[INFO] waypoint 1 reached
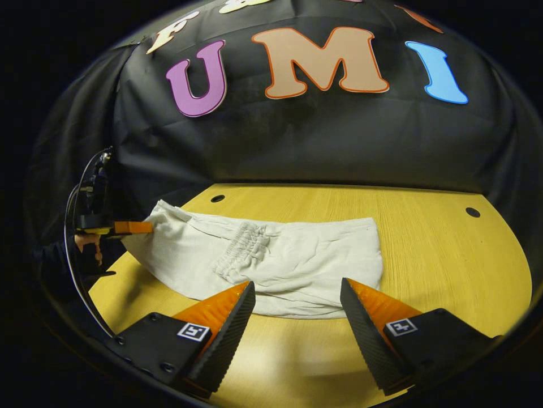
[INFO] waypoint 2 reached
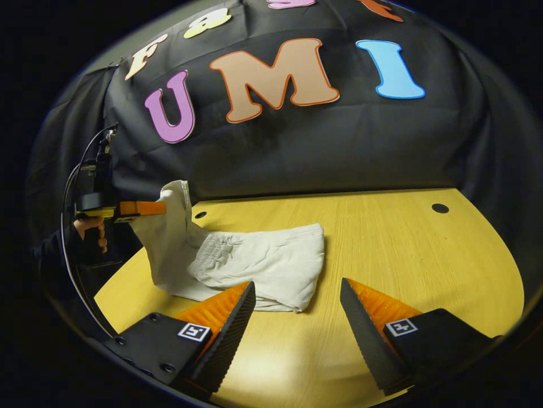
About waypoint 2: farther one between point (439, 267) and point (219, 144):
point (219, 144)
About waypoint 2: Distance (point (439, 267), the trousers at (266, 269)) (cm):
34.7
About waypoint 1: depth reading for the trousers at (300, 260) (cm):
29.5
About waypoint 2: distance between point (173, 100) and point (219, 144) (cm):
30.0
